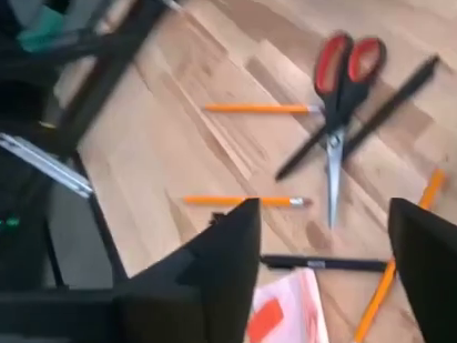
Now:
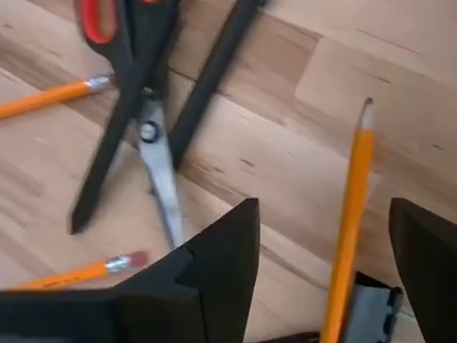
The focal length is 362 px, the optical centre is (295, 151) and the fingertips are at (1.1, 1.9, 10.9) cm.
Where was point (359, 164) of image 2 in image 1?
[432, 186]
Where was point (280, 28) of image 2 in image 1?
[415, 110]
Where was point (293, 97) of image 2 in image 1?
[412, 145]
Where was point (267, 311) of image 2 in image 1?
[363, 243]
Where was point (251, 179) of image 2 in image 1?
[377, 179]
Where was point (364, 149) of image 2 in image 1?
[436, 179]
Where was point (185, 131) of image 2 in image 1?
[352, 146]
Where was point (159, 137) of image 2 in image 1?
[338, 145]
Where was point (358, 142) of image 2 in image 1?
[434, 175]
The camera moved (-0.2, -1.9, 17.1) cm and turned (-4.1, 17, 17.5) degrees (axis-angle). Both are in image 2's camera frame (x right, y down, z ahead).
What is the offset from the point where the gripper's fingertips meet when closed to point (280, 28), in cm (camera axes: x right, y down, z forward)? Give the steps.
Match in image 1: (415, 110)
Lens distortion: small
With the camera's turn undone = (415, 110) rotated by (4.1, -17, -17.5) degrees = (285, 69)
Parallax in y = 69 - 28 = 41 px
Pixels from centre = 69 - 151 = -82 px
Depth = (focal length · move down - pixels from centre · move ahead) / parallax = (362 · (-1.9) - (-82) · 17.1) / 41 = (-687.8 - (-1402.2)) / 41 = 714.4 / 41 = 17.4 cm
Right of the camera = (x - centre x) · depth / focal length = (280 - 295) · 17.4 / 362 = -0.7 cm
Down from the camera = (y - centre y) · depth / focal length = (28 - 151) · 17.4 / 362 = -5.9 cm
From the fingertips = (right, down, depth) - fingertips = (-0.7, -5.9, 17.4) - (1.1, 1.9, 10.9) = (-1.8, -7.8, 6.5) cm
If I closed now, would that point be between the fingertips? no
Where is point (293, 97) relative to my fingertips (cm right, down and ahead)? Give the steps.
Match in image 1: (412, 145)
Lens distortion: small
With the camera's turn undone = (412, 145) rotated by (4.1, -17, -17.5) degrees = (292, 102)
Parallax in y = 102 - 97 = 5 px, too small to triangulate
Depth by eye ≈ 16.3 cm
Right of the camera = (x - centre x) · depth / focal length = (293 - 295) · 16.3 / 362 = -0.1 cm
Down from the camera = (y - centre y) · depth / focal length = (97 - 151) · 16.3 / 362 = -2.4 cm
From the fingertips = (right, down, depth) - fingertips = (-0.1, -2.4, 16.3) - (1.1, 1.9, 10.9) = (-1.2, -4.3, 5.4) cm
If I closed now, would that point be between the fingertips? no
